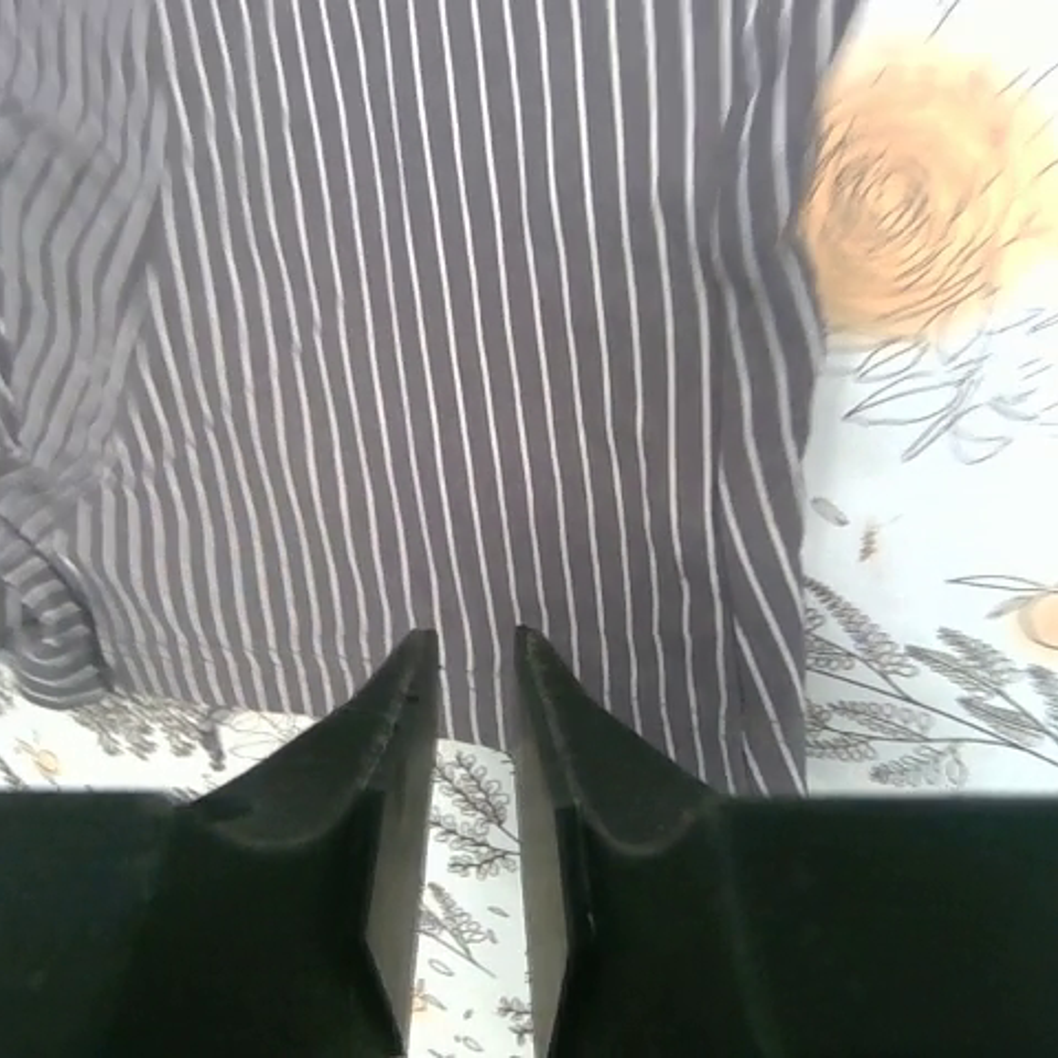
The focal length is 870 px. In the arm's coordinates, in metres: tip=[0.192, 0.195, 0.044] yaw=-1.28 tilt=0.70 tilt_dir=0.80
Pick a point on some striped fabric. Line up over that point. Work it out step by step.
Striped fabric: at (232, 342)
Going straight down, the gripper lands at: (546, 583)
Offset right in the image: about -0.075 m
Offset up in the image: about 0.049 m
Image right, in the arm's axes = (cos(yaw), sin(yaw)) = (cos(-1.28), sin(-1.28)) = (0.287, -0.958)
Image up, in the arm's axes = (-sin(yaw), cos(yaw)) = (0.958, 0.287)
Move = offset right * image right + offset up * image up = -0.075 * (0.287, -0.958) + 0.049 * (0.958, 0.287) = (0.025, 0.086) m
Target = tip + move = (0.192, 0.195) + (0.025, 0.086) = (0.217, 0.281) m
Length of the move = sqrt(0.025^2 + 0.086^2) = 0.090 m
Already lined up (within 0.02 m)? 0.090 >= 0.02, so no
